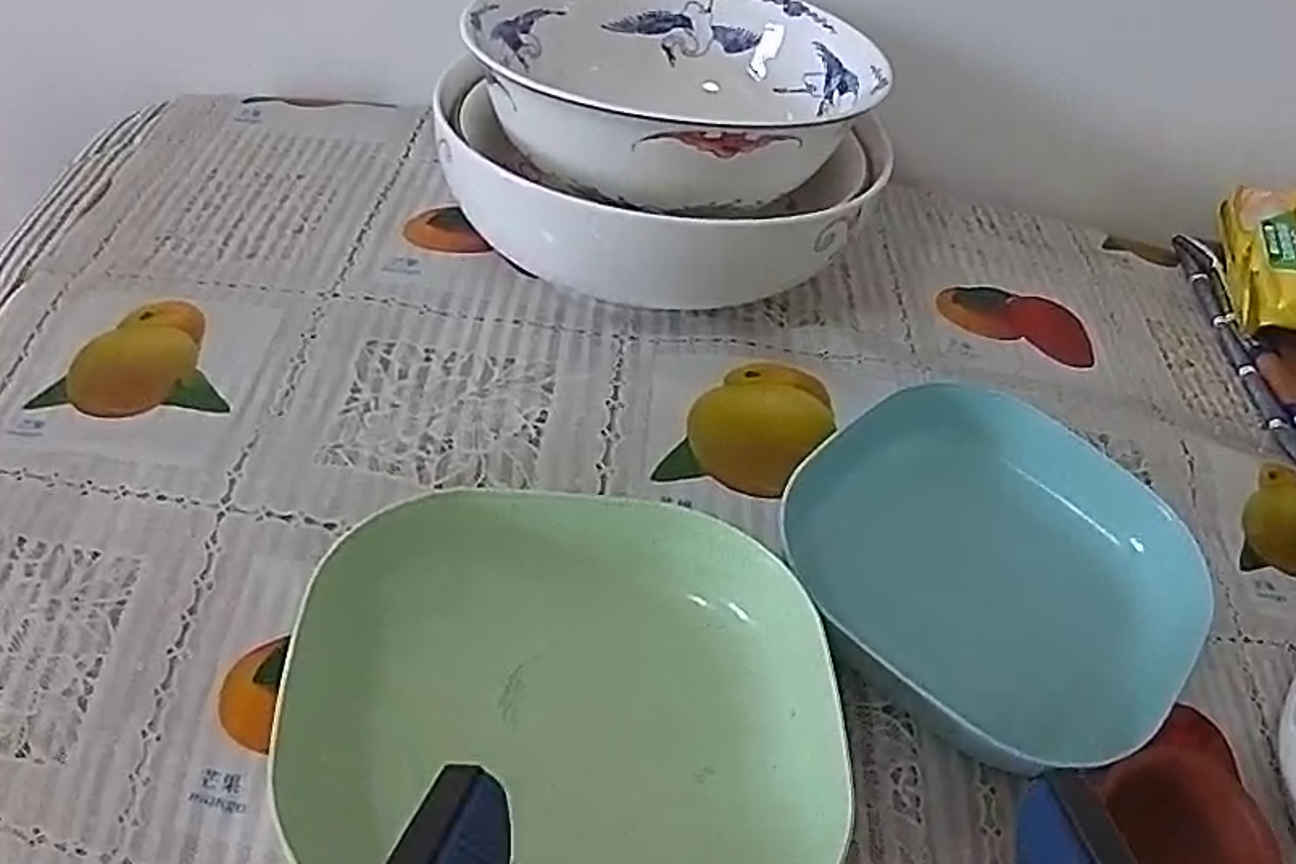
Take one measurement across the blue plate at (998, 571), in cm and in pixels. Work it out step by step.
Real size ~ 14.5 cm
Edge pixels: (825, 443), (1170, 705)
Apparent size = sqrt((1170 - 825)**2 + (705 - 443)**2) = 433 px
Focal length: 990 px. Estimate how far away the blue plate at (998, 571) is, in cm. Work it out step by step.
Depth = focal length * real size / apparent size = 990 * 14.5 / 433 = 33.2 cm
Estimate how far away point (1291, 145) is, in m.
0.533
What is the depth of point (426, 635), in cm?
27.1
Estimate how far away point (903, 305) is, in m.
0.446
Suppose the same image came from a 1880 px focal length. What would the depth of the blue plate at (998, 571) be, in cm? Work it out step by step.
Depth = focal length * real size / apparent size = 1880 * 14.5 / 433 = 63.0 cm
